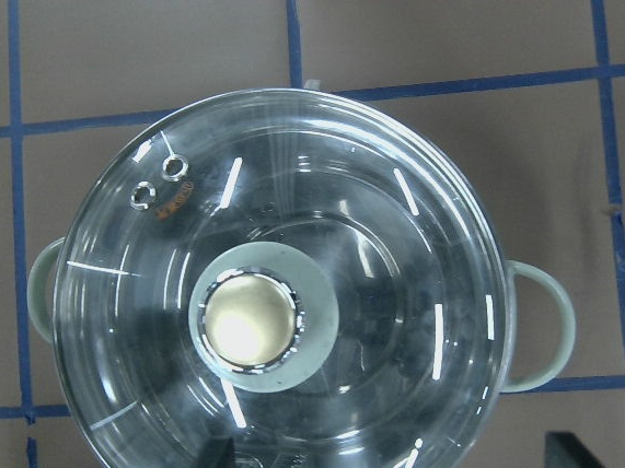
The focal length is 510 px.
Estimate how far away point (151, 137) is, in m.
0.277
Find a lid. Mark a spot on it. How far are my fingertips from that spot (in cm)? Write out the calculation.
Where the fingertips would meet: at (385, 445), depth ≈ 16.0 cm
Lid: at (281, 283), depth ≈ 21.1 cm
Ahead = object depth - fingertip depth = 21.1 - 16.0 = 5.1 cm
Right of the fingertips ≈ -3.9 cm
Down from the fingertips ≈ -4.9 cm
Straight-line distance = √(ahead² + right² + down²) = √(5.1² + (-3.9)² + (-4.9)²) = 8.1 cm
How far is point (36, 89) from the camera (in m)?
0.432
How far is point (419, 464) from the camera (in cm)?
26.2
